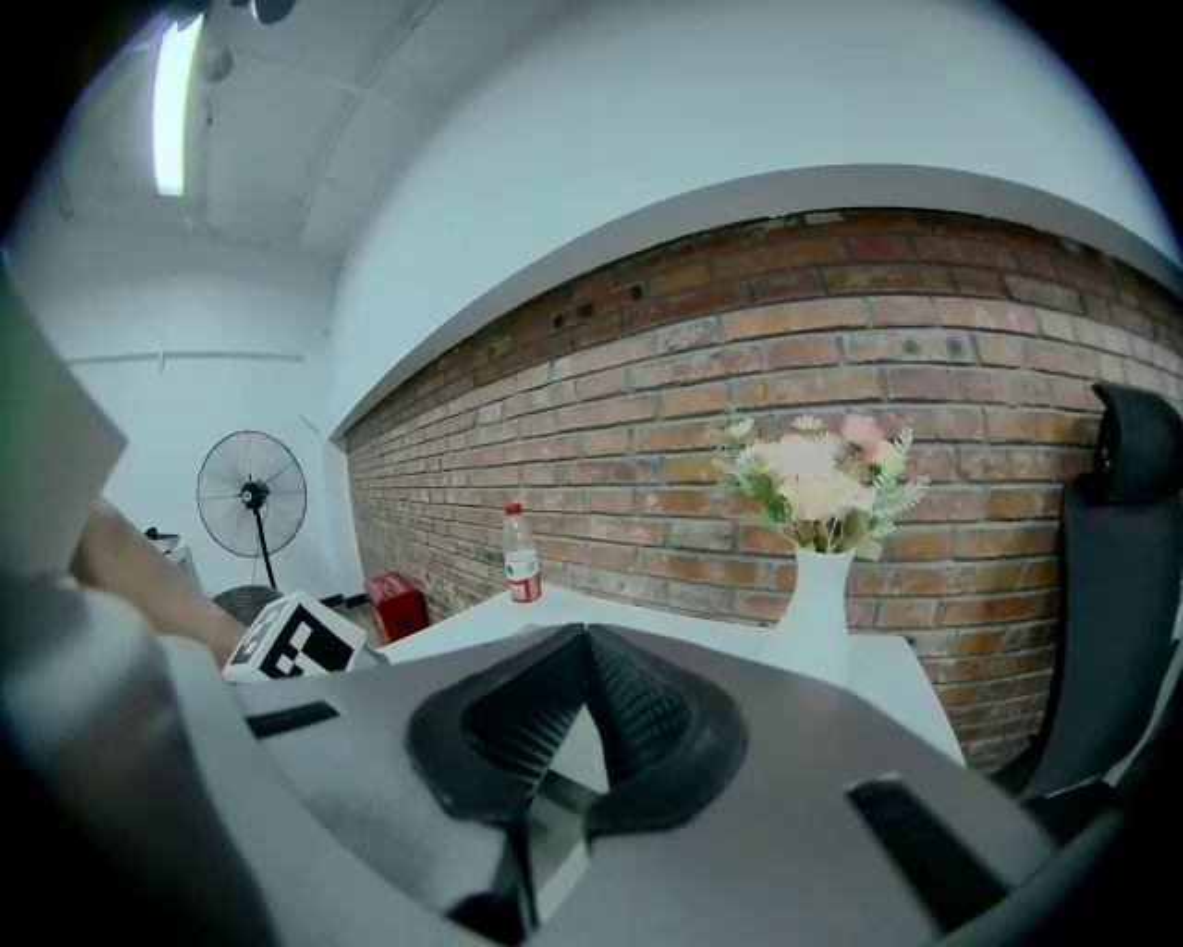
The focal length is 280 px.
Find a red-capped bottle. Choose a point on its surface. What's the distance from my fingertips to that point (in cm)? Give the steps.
Where the fingertips would meet: pixel (575, 612), depth ≈ 10.7 cm
Red-capped bottle: pixel (520, 548), depth ≈ 49.9 cm
Forward = object depth - fingertip depth = 49.9 - 10.7 = 39.2 cm
Right of the fingertips ≈ -12.8 cm
Down from the fingertips ≈ 7.1 cm
Total distance = √(forward² + right² + down²) = √(39.2² + (-12.8)² + 7.1²) = 41.8 cm
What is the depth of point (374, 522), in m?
1.433
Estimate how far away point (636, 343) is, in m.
0.484
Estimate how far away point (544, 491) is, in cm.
63.6
